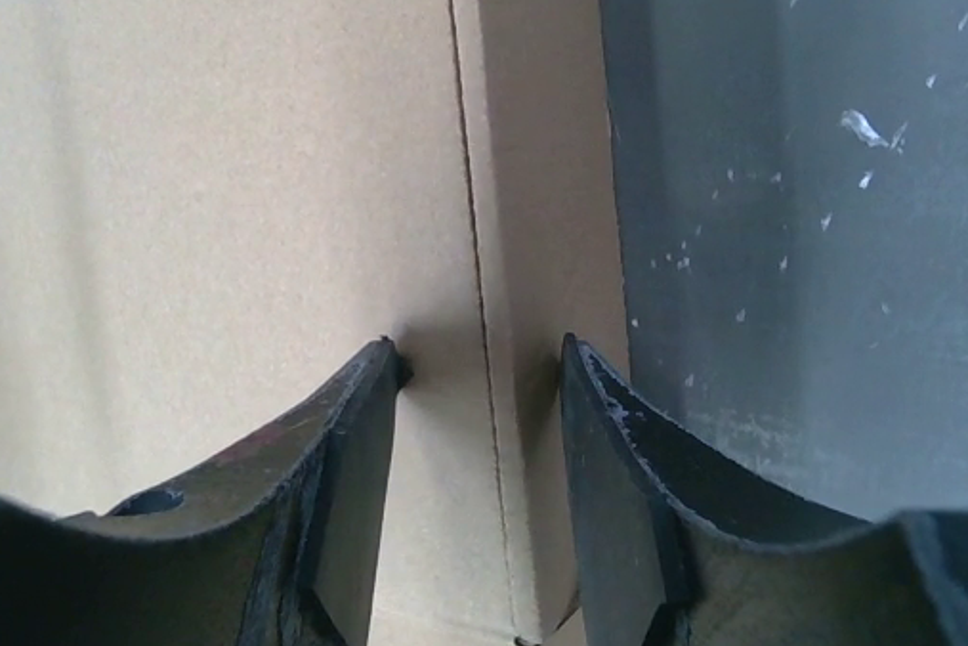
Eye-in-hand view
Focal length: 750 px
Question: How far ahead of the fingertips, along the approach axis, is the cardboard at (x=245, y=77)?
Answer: 0.048m.

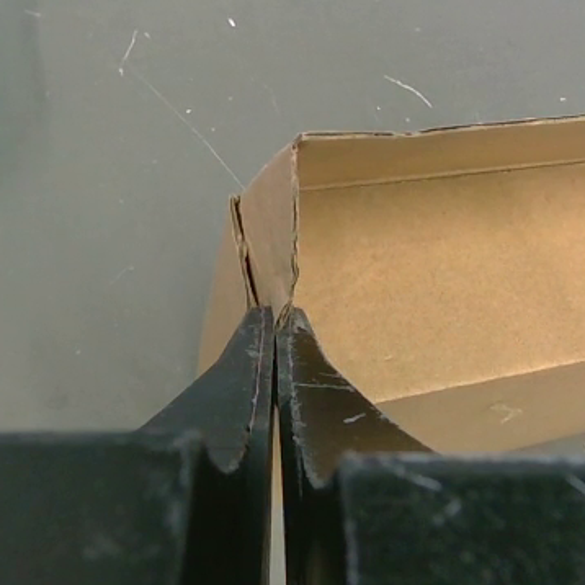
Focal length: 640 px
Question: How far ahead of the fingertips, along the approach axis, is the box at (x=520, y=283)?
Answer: 0.021m.

